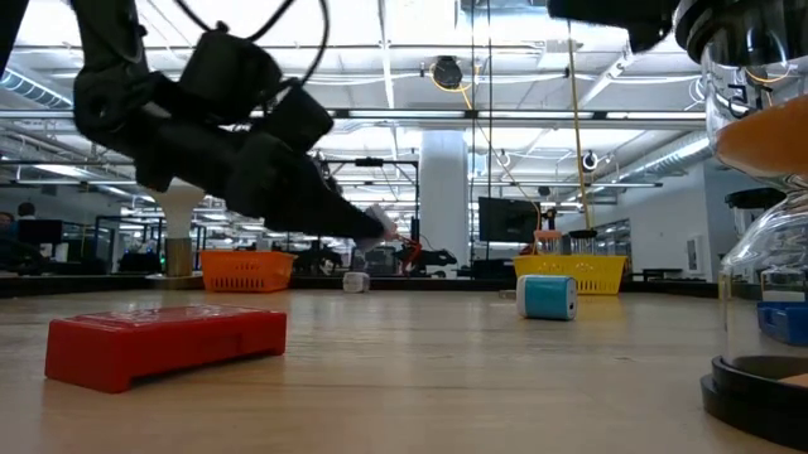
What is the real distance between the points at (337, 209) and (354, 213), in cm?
1.3
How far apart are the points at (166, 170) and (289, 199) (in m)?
0.136
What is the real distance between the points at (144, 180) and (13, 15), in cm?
23.6
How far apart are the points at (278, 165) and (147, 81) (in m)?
0.141
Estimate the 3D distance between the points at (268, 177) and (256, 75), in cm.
13.1
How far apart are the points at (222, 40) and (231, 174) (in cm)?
16.0
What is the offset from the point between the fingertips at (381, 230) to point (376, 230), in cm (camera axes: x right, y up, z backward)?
-0.3, 0.0, 1.8
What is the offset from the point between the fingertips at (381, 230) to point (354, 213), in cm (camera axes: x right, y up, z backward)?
-2.1, 1.3, 2.1
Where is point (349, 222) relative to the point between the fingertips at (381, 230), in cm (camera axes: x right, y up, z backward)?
-2.5, 0.6, 2.2
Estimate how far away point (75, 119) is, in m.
0.343
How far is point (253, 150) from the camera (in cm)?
26.5
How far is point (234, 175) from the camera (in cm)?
26.4
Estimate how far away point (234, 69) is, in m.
0.352
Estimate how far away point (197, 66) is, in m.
0.370
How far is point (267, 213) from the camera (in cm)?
34.8
